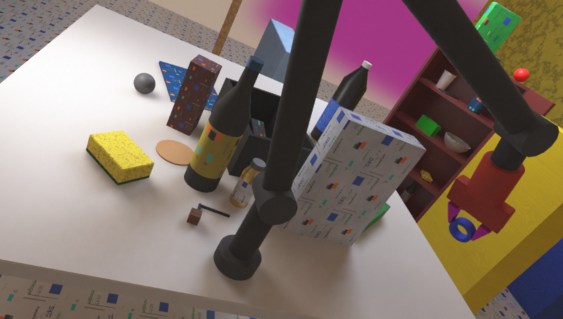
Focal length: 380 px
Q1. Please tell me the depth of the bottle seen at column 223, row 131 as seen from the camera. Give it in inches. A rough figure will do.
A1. 29 in

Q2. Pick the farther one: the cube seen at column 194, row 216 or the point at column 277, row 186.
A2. the cube seen at column 194, row 216

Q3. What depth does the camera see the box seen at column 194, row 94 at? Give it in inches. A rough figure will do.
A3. 36 in

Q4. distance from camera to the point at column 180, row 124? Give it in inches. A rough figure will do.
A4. 37 in

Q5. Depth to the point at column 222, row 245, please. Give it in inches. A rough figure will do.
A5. 26 in

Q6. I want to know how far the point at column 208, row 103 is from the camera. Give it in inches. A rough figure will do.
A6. 45 in

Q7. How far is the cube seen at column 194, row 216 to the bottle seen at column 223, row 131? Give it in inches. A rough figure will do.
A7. 7 in

